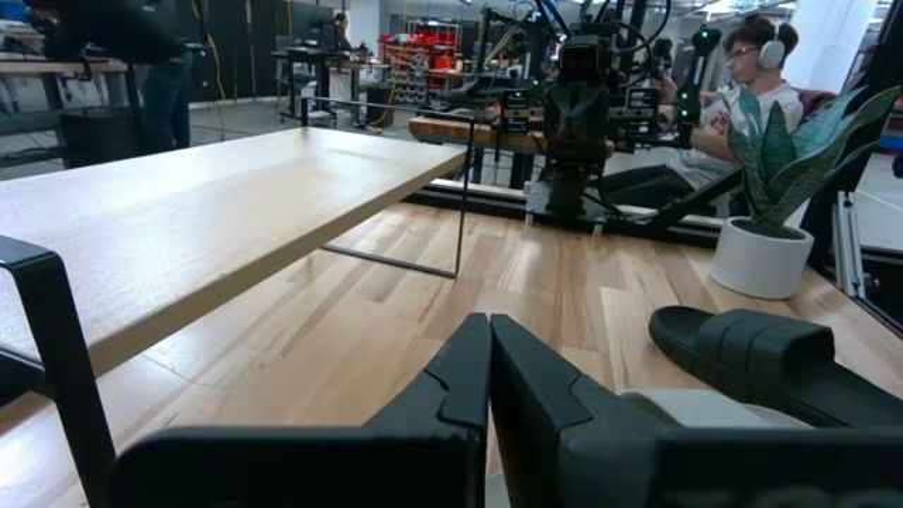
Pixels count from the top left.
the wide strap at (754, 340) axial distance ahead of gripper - 22.3 cm
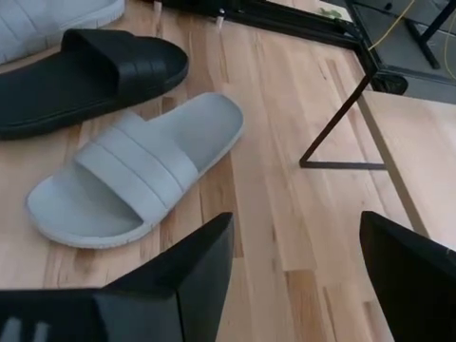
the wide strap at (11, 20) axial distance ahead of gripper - 28.3 cm
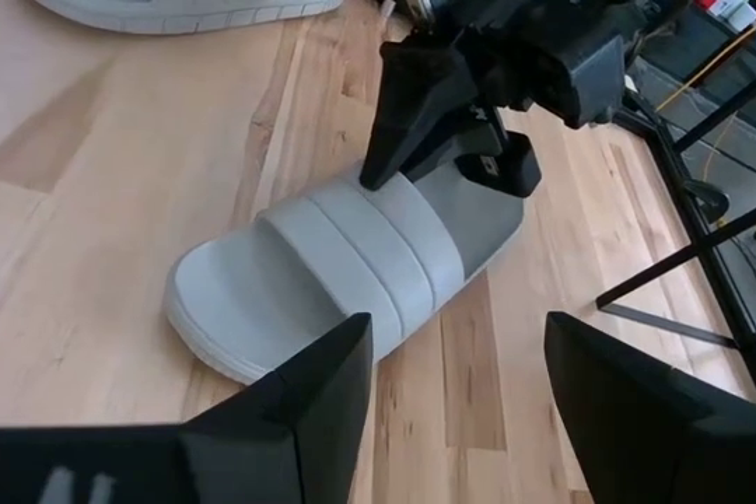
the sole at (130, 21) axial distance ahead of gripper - 23.5 cm
